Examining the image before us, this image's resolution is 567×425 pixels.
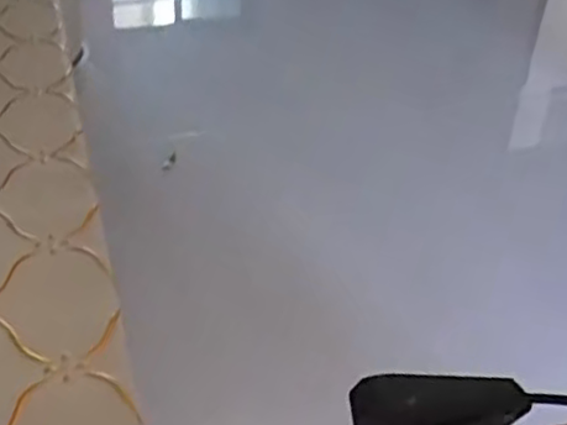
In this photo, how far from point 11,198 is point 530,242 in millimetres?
1372

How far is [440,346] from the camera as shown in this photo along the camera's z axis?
5.594 ft

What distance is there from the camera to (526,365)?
6.005ft

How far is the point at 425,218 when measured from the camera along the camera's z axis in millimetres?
1643

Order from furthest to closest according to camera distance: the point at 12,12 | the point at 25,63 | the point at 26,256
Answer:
the point at 12,12, the point at 25,63, the point at 26,256

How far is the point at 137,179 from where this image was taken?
1508 millimetres

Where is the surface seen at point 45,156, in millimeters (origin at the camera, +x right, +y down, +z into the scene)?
(-168, -40, 535)

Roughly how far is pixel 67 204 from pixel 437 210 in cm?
124.3

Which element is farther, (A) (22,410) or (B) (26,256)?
(B) (26,256)

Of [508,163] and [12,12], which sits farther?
[508,163]

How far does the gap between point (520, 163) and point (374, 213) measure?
0.301 meters

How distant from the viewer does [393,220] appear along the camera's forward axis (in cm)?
164.9

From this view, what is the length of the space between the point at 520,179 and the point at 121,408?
1378mm

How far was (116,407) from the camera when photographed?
0.363 m

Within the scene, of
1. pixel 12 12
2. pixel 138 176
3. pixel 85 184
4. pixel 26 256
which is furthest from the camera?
pixel 138 176

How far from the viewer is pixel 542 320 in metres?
1.761

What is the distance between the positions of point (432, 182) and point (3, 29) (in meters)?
1.061

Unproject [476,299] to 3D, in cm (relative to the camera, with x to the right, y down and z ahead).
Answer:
(41.4, 18.9, 172.5)

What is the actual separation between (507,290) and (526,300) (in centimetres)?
5.4

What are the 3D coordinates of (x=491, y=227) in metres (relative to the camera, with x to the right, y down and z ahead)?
(0.428, 0.032, 1.661)

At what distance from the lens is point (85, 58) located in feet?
5.590

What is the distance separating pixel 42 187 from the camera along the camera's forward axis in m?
0.504

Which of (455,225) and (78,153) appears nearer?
(78,153)
